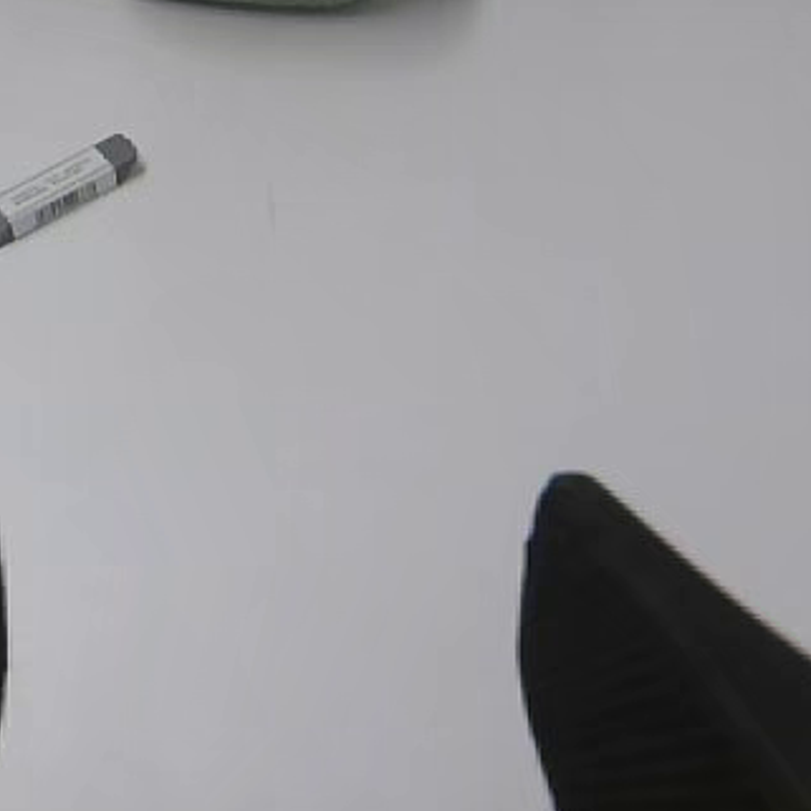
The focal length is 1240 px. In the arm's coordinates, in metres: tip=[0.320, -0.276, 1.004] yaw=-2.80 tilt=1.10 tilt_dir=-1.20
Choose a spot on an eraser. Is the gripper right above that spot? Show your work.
Eraser: at (99, 168)
Where the gripper would land: below the picture
Offset right in the picture ≈ -0.067 m
Offset up in the picture ≈ 0.268 m
Picture right, in the arm's axes = (cos(yaw), sin(yaw)) = (cos(-2.80), sin(-2.80)) = (-0.942, -0.335)
Picture up, in the arm's axes = (-sin(yaw), cos(yaw)) = (0.335, -0.942)
Move = offset right × picture right + offset up × picture up = -0.067 × (-0.942, -0.335) + 0.268 × (0.335, -0.942) = (0.153, -0.230) m
Target = tip + move = (0.320, -0.276) + (0.153, -0.230) = (0.473, -0.506) m
Distance to move = √(0.153² + (-0.230)²) = 0.276 m
Lined up (within 0.02 m)? 0.276 ≥ 0.02, so no
